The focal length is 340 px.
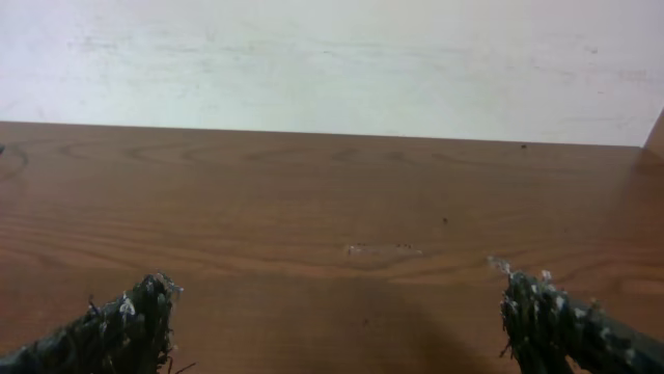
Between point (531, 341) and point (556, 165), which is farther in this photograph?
point (556, 165)

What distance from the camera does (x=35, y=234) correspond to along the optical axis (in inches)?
14.27

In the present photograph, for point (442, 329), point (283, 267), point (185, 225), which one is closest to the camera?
point (442, 329)

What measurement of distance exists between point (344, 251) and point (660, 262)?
334 mm

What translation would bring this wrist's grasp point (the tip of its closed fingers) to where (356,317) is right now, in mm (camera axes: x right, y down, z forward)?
(24, 78, 191)

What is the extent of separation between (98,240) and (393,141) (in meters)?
0.45

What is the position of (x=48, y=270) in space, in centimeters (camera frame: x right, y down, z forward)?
(-26.9, 8.2, 32.0)

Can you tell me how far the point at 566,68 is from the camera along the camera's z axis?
0.55 m

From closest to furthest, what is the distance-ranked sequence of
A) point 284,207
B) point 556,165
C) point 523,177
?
point 284,207 → point 523,177 → point 556,165

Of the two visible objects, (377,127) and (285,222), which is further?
(377,127)

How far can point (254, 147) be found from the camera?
0.56 m

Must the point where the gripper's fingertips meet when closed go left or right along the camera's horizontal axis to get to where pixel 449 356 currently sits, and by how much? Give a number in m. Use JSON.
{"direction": "right", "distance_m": 0.093}

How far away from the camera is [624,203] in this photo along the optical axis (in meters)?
0.45

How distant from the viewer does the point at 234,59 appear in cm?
55.9

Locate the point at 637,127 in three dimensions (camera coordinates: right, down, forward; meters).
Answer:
(0.551, -0.103, 0.595)

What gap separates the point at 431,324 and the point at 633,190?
418mm

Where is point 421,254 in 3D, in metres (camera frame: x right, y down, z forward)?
(0.098, 0.072, 0.354)

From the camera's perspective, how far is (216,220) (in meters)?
0.39

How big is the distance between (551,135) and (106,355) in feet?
2.34

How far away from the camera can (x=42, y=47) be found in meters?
0.56

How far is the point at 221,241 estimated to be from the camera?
363 mm

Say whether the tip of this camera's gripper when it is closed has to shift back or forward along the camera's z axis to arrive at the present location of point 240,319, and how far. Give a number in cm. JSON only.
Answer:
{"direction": "forward", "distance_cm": 18.6}

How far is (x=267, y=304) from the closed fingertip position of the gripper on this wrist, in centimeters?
21.8

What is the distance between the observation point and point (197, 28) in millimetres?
539

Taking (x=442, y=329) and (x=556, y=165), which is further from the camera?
(x=556, y=165)

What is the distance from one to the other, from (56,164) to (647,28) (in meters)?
0.93

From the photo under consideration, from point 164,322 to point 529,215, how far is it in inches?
17.35
